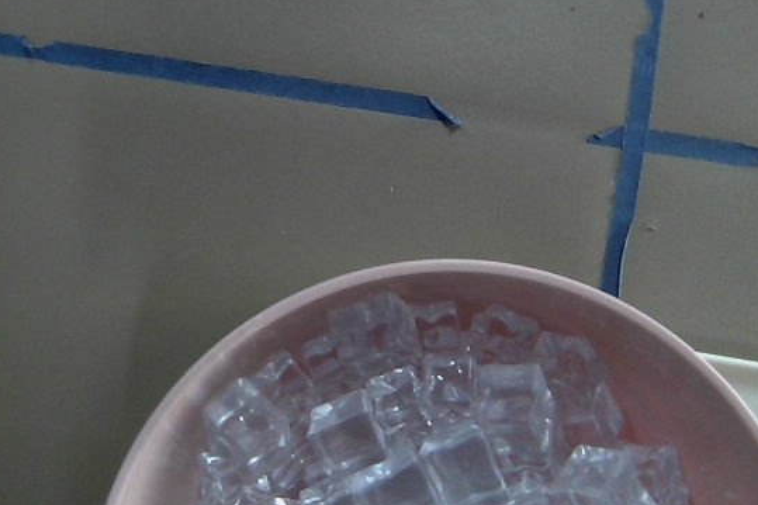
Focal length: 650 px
[request] Would the ice at (456,453) make it through a 0.01m-wide passage? Reply YES or NO.
[reply] NO.
[request] what depth is the pink bowl at (678,404) at
Use a full sentence.
[reply] Measured from the camera, the pink bowl at (678,404) is 0.207m away.
